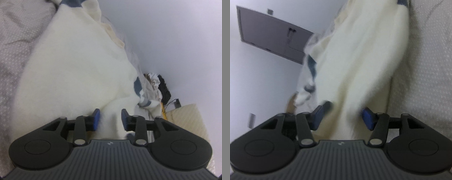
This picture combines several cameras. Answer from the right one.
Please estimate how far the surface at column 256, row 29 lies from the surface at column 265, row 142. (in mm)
It comes to 2259 mm.
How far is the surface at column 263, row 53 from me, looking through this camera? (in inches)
Close to 79.2 in.
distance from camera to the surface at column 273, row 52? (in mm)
2072 mm.
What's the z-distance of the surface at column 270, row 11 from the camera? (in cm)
Estimated at 113.7 cm.
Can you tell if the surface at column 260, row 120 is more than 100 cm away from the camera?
yes
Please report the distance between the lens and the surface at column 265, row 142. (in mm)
The depth is 53 mm.
